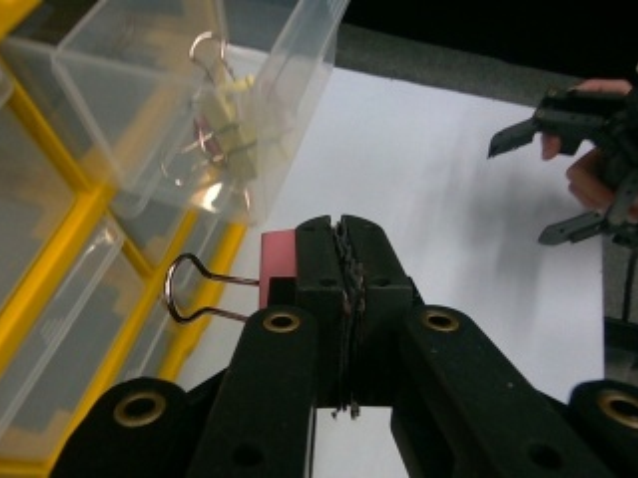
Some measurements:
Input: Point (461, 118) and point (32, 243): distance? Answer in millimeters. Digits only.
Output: 475
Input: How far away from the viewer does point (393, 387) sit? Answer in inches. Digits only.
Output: 3.4
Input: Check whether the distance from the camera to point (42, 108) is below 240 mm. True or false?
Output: True
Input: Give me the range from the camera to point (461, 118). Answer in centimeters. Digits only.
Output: 52.2
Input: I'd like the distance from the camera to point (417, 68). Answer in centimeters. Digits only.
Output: 137.0
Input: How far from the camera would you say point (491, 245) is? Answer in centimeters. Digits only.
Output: 44.1
